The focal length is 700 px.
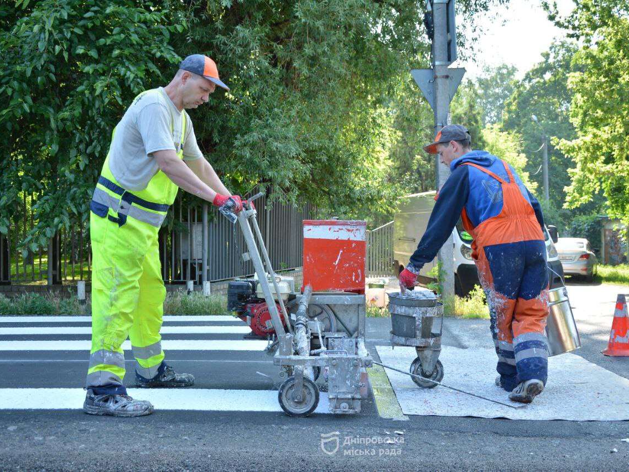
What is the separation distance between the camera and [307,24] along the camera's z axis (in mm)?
10894

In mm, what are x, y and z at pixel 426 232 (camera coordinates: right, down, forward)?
(782, -27, 4851)

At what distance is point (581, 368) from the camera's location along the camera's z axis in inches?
225

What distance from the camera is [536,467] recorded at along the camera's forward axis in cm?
340

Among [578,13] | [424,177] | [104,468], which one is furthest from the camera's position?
[424,177]

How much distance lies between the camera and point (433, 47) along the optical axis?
9668 millimetres

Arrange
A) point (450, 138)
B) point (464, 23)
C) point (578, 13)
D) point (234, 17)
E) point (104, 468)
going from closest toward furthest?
point (104, 468)
point (450, 138)
point (234, 17)
point (464, 23)
point (578, 13)

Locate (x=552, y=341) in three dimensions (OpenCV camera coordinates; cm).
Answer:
(177, 79, 517)

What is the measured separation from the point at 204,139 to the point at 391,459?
8.94 m

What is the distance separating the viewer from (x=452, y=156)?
16.5 feet

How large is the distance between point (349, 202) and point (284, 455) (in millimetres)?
12000

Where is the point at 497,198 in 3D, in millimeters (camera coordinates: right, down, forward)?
(1217, -247, 4632)

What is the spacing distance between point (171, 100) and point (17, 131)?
6.23 meters

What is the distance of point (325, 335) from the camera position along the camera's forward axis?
4867 mm

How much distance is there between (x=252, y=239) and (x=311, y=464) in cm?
153

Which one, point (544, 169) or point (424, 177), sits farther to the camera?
point (544, 169)

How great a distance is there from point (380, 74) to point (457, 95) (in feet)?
19.7

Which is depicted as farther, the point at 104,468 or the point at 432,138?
the point at 432,138

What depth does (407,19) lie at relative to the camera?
41.9 ft

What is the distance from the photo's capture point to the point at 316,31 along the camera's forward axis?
11001 mm

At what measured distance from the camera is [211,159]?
36.8 ft

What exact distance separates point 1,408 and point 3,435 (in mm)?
622

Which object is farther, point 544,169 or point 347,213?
point 544,169
